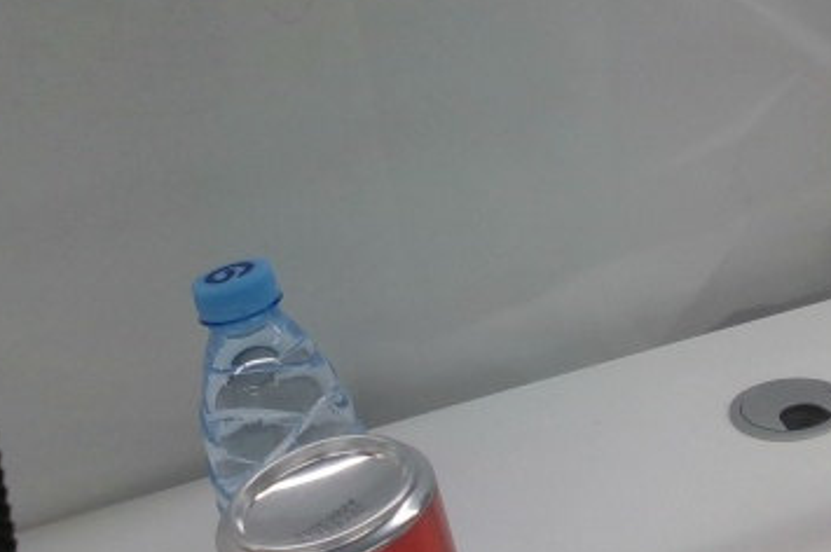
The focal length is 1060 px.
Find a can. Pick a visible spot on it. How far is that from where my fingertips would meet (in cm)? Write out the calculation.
Where the fingertips would meet: pixel (473, 500), depth ≈ 11.9 cm
Can: pixel (333, 532), depth ≈ 29.0 cm
Ahead = object depth - fingertip depth = 29.0 - 11.9 = 17.1 cm
Right of the fingertips ≈ -2.9 cm
Down from the fingertips ≈ 5.4 cm
Total distance = sqrt(ahead^2 + right^2 + down^2) = sqrt(17.1^2 + (-2.9)^2 + 5.4^2) = 18.2 cm
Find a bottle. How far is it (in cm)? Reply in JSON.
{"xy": [277, 403], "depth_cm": 40.4}
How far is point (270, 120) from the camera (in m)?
0.566
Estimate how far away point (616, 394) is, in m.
0.572
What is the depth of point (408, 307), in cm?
60.9
